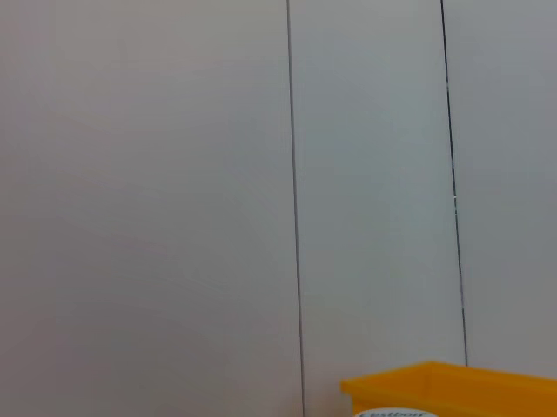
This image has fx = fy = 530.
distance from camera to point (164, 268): 46.2 cm.
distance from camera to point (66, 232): 40.5 cm.
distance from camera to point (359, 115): 70.3 cm.
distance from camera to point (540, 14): 82.0 cm.
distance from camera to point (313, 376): 58.4 cm.
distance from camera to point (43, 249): 39.2 cm.
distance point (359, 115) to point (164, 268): 36.4 cm.
